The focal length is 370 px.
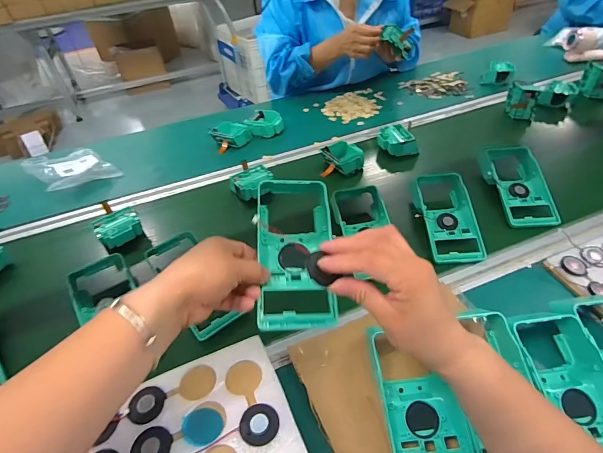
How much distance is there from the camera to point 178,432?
12.54 inches

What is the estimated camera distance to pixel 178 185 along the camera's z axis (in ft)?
2.714

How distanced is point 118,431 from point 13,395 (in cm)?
12.8

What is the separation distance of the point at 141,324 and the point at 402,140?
0.682 meters

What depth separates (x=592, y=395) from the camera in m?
0.405

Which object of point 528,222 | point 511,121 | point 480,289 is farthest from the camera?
point 511,121

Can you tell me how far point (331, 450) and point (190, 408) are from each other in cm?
16.5

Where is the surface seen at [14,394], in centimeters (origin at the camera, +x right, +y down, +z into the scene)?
(-17.6, 10.3, 22.5)

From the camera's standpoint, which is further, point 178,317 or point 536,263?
point 536,263

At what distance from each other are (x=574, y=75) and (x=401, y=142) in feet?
2.026

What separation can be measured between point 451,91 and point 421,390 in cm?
89.3

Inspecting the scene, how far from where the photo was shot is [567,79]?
1024 mm

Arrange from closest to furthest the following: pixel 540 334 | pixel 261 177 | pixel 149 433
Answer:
pixel 149 433 → pixel 540 334 → pixel 261 177

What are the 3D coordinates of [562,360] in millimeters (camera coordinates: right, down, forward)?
(324, 166, 453)

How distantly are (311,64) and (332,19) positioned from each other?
128 millimetres

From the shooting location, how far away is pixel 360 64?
1070 mm

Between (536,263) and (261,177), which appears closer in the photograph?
(536,263)

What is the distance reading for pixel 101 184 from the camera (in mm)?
839

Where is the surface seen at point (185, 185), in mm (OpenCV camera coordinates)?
(-261, -92, 826)

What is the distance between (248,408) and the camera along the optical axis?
331 millimetres

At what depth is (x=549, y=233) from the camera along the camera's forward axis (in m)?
0.610

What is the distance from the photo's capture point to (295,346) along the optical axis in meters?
0.474

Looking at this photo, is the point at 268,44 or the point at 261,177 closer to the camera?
the point at 261,177
